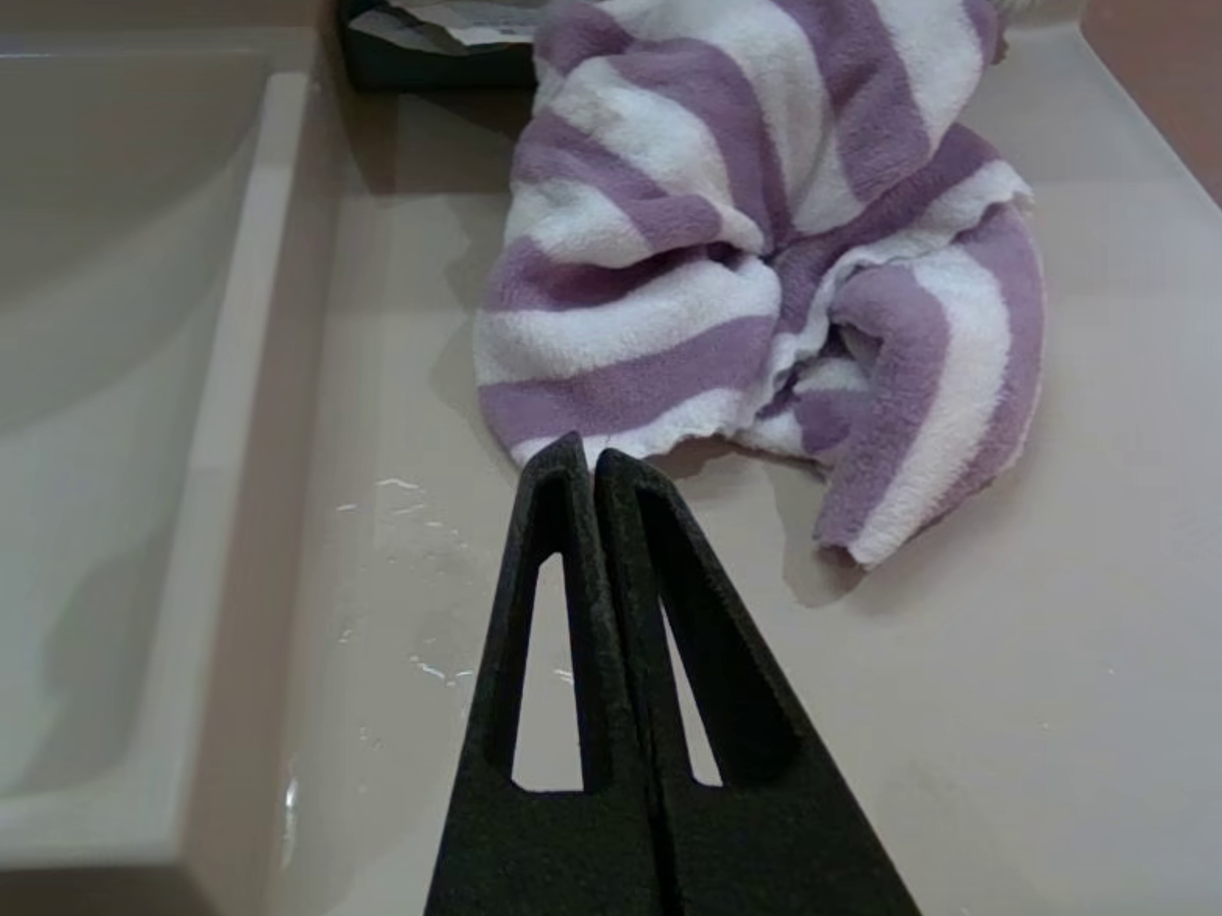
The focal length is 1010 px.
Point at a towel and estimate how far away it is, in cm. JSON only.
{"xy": [756, 266], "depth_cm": 31.1}
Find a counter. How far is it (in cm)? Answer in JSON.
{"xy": [1087, 702], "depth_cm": 26.4}
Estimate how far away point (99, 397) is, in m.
0.378
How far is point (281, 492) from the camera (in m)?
0.287
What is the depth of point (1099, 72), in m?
0.448
